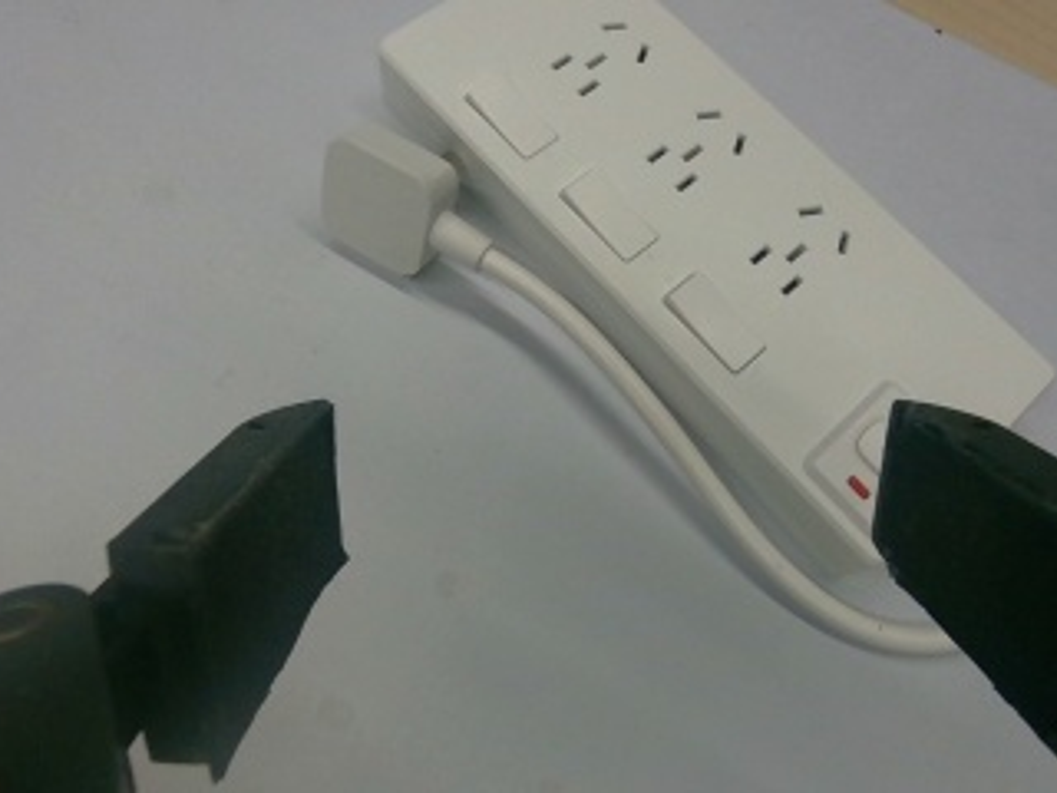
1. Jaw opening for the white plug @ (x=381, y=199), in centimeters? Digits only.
4
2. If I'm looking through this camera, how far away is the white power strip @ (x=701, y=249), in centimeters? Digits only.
21
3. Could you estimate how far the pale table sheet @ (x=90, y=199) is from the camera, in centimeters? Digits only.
22
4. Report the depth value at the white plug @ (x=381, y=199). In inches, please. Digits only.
8
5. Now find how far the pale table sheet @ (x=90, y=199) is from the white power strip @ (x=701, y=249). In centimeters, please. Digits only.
19
